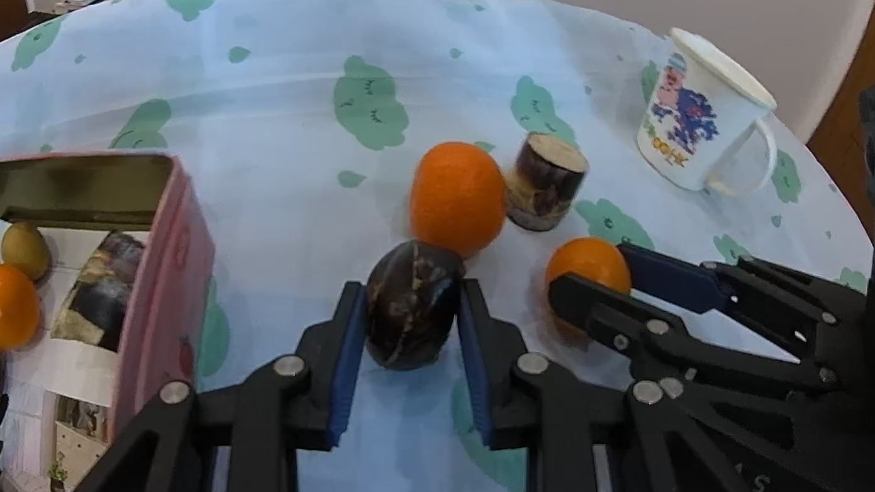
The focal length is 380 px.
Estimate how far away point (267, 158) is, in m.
0.188
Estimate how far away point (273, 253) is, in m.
0.153
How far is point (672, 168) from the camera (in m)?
0.236
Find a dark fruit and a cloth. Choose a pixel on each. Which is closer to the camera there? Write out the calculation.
Dark fruit: at (414, 306), depth ~ 10.5 cm
Cloth: at (297, 117), depth ~ 21.2 cm
Depths: 10.5 < 21.2
Closer: dark fruit
